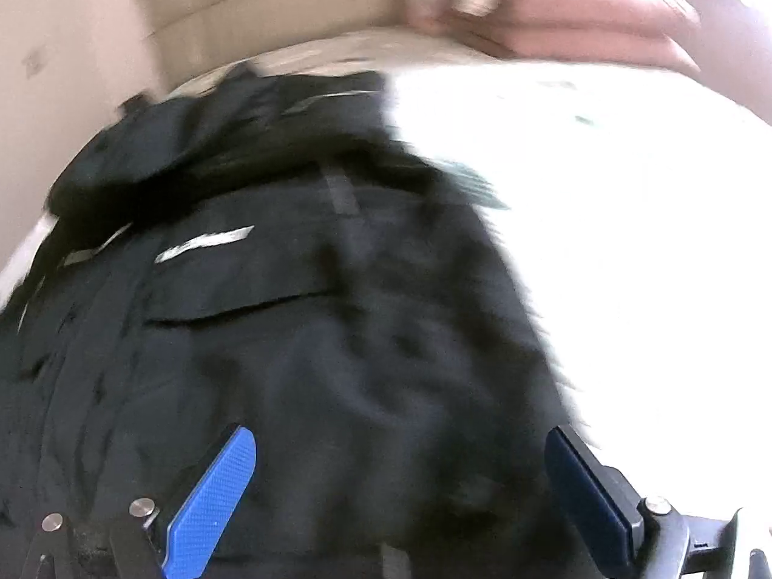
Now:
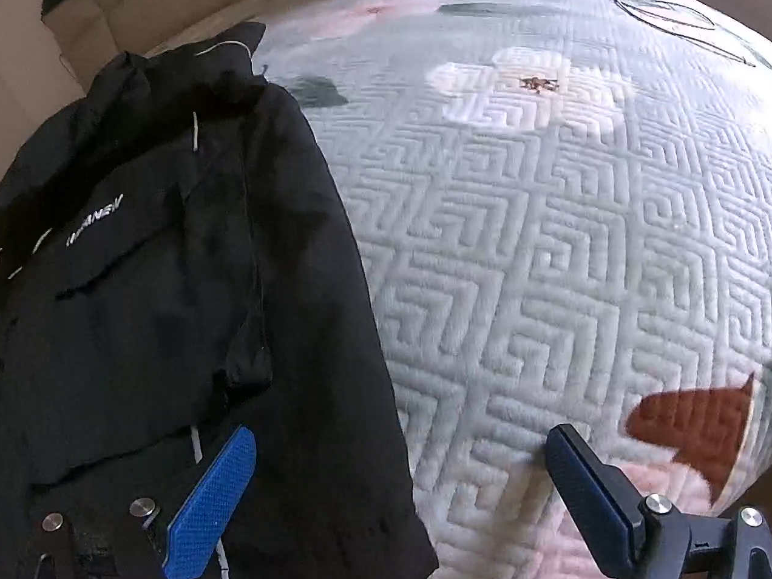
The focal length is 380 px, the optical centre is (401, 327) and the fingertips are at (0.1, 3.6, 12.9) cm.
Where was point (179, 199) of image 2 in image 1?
[335, 266]
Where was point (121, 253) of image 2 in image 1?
[251, 302]
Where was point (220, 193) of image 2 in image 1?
[408, 285]
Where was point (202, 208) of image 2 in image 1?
[378, 292]
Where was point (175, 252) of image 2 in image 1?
[331, 325]
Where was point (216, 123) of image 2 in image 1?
[362, 183]
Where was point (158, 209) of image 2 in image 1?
[301, 266]
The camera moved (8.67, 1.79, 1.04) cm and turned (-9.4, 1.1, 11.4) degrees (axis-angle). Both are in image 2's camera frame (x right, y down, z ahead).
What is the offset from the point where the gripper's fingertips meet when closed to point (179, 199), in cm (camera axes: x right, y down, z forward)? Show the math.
In image 1: (335, 266)
Lens distortion: too large to triangulate
Estimated depth: about 20.0 cm
Right of the camera: about -14.1 cm
Down from the camera: about -8.1 cm
Offset = (right, down, depth) - fingertips = (-14.1, -8.1, 20.0) - (0.1, 3.6, 12.9) = (-14.2, -11.7, 7.1) cm
Is that point where the fingertips would close? no
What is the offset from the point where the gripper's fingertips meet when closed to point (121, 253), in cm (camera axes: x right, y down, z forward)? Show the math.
In image 1: (251, 302)
Lens distortion: too large to triangulate
Estimated depth: about 19.5 cm
Right of the camera: about -18.4 cm
Down from the camera: about -4.8 cm
Offset = (right, down, depth) - fingertips = (-18.4, -4.8, 19.5) - (0.1, 3.6, 12.9) = (-18.5, -8.4, 6.6) cm
Is that point where the fingertips would close? no
